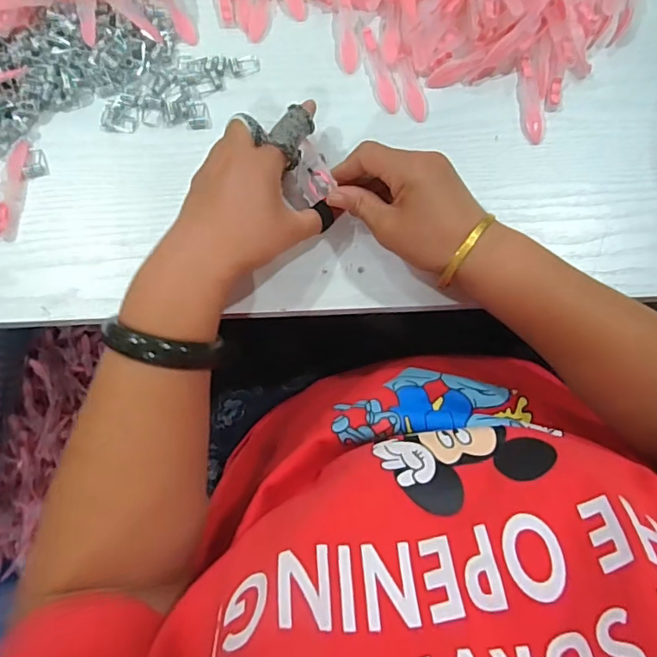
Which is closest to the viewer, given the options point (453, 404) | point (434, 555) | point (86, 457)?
point (434, 555)

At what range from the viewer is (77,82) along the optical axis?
0.407 metres

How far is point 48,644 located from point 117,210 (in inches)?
10.56

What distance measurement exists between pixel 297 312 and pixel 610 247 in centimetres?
23.6

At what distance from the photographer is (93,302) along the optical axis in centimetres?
39.3

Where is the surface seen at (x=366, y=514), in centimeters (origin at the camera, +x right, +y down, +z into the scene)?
(2.1, 9.0, 27.8)

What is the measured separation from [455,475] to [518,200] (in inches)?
8.39

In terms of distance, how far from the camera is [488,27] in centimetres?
37.1

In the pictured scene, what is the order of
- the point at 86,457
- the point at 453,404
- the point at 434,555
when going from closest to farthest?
1. the point at 434,555
2. the point at 86,457
3. the point at 453,404

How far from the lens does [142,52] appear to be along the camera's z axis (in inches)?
15.78

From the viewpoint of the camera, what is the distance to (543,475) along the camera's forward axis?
273 millimetres

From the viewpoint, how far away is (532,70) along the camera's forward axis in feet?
1.243

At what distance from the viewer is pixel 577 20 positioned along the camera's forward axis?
14.55 inches

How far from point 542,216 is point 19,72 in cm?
41.7

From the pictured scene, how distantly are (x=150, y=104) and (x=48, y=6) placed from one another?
4.76 inches

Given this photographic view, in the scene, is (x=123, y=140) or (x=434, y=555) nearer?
(x=434, y=555)

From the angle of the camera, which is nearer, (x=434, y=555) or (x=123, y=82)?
(x=434, y=555)

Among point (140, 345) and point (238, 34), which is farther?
point (238, 34)

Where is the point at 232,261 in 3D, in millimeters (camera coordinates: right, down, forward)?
(-57, -44, 321)

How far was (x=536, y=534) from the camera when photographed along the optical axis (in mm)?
252

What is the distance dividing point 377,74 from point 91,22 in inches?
9.01

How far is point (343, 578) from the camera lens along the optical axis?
0.256 meters

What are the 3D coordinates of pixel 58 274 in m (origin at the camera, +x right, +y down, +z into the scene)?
(-0.195, -0.044, 0.394)
